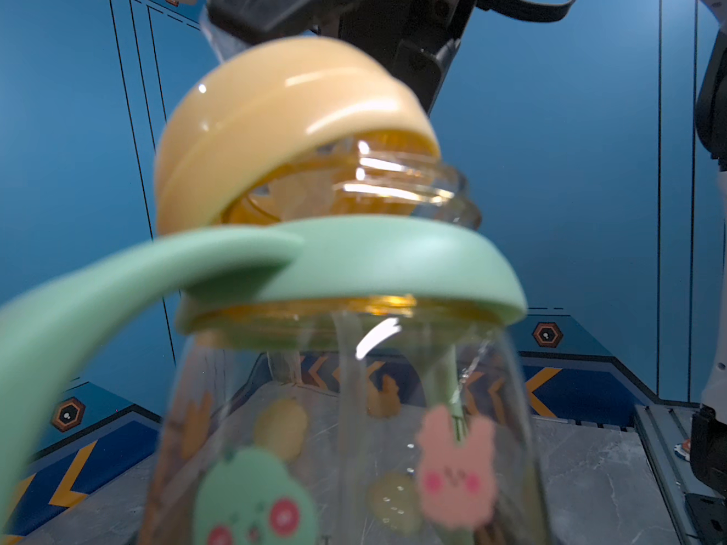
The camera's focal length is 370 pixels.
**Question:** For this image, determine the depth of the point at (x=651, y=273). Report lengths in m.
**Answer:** 0.585

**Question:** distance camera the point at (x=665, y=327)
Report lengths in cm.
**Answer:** 58.8

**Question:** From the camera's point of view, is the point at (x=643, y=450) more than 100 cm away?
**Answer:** No

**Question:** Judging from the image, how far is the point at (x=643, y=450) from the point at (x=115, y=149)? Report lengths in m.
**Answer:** 0.908

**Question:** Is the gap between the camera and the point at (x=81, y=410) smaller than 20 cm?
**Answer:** No

